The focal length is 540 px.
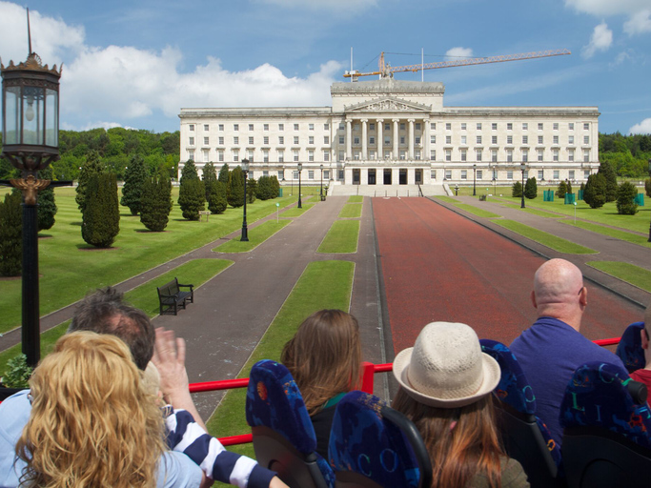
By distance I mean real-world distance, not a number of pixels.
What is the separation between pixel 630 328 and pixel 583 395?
179 cm

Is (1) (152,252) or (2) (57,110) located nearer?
(2) (57,110)

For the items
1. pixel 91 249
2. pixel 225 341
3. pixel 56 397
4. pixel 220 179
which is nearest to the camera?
pixel 56 397

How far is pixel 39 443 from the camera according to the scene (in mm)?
2201

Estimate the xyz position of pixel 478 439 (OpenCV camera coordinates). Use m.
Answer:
(0.72, 0.93, 2.55)

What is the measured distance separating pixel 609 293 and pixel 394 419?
58.1ft

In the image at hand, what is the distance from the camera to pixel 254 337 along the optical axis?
13.4 metres

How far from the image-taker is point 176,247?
28.7m

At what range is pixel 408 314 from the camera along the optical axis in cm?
1522

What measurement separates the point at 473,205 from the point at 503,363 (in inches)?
2078

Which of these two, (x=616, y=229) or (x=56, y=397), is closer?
(x=56, y=397)

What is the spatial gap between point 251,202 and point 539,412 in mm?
54781

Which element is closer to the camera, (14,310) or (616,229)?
(14,310)

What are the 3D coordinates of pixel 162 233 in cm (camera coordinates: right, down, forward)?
(-989, -61, 3284)

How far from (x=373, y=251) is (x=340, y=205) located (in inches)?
1165

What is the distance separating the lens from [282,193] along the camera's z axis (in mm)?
74786

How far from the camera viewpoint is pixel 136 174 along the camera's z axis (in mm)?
43893

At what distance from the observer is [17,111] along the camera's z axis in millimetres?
6675

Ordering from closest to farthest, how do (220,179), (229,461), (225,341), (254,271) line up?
1. (229,461)
2. (225,341)
3. (254,271)
4. (220,179)

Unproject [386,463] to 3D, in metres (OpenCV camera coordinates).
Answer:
(0.28, 1.03, 2.51)

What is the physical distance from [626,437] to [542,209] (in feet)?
172

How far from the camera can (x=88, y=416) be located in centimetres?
219

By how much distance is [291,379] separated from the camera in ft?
9.27
